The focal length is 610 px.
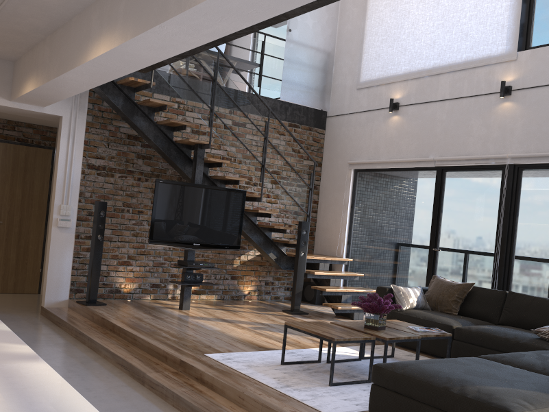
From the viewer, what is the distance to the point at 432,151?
7.64 m

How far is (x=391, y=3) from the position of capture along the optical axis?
850 cm

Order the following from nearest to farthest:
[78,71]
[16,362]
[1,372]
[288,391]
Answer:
1. [1,372]
2. [16,362]
3. [288,391]
4. [78,71]

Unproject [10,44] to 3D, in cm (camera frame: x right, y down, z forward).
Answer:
(-262, -161, 613)

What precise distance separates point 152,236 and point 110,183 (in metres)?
1.13

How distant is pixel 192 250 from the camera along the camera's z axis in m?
7.32

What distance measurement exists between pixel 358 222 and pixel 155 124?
3.23 metres

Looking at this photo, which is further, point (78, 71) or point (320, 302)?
point (320, 302)

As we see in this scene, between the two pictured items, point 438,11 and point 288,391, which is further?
point 438,11

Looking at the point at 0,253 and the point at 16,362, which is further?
the point at 0,253

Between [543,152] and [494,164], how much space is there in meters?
0.64

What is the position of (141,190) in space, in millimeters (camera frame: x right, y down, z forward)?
(-1696, -200, 7788)

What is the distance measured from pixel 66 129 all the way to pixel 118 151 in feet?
2.21

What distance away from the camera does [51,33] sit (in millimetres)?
5589

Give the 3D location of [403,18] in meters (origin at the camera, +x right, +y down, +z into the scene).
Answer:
(1.75, -2.54, 8.29)

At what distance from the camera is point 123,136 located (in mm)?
7635

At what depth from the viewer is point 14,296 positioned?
839cm

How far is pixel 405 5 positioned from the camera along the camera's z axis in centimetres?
828

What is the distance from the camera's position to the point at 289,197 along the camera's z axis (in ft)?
26.0

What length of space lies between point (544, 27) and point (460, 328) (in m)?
3.46

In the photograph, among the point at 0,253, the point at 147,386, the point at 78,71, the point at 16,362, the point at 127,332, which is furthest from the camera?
the point at 0,253

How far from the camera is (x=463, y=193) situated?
7.29 meters

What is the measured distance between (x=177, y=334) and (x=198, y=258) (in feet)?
8.32
